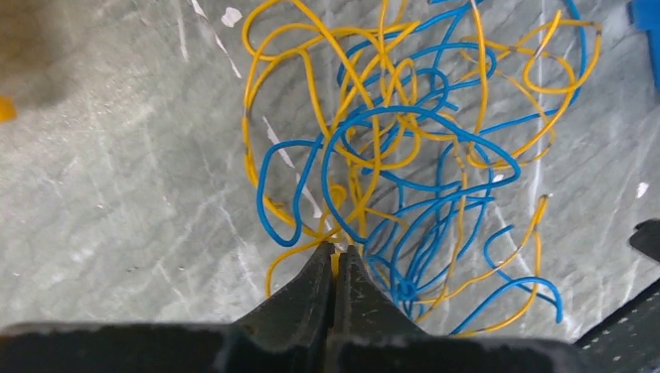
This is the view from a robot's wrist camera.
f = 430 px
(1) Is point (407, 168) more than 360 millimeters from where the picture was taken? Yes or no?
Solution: no
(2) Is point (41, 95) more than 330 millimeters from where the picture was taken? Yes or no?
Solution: no
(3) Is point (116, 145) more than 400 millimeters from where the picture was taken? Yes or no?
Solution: no
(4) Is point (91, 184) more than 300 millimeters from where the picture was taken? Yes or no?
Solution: no
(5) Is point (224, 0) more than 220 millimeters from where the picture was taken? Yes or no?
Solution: no
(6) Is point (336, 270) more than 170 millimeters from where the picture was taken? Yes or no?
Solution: no
